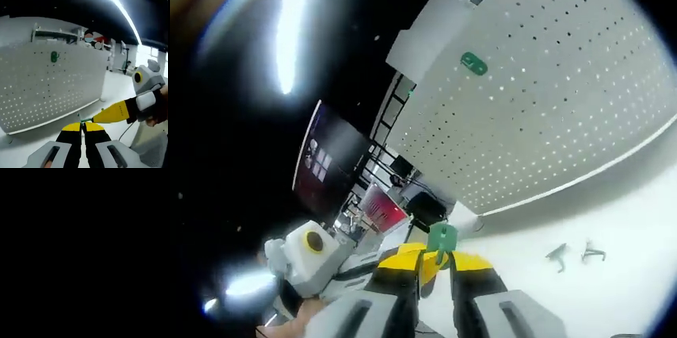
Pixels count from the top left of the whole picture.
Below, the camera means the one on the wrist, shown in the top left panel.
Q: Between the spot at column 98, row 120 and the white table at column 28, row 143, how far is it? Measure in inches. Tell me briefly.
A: Approximately 13.5 in.
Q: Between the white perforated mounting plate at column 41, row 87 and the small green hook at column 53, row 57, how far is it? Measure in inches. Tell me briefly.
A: Approximately 5.0 in.
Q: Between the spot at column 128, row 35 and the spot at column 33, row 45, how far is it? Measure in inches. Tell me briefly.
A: Approximately 196.1 in.
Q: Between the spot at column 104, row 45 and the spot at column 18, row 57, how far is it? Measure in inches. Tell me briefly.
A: Approximately 160.5 in.
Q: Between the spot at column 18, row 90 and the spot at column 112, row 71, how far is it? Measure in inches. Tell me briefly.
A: Approximately 83.4 in.
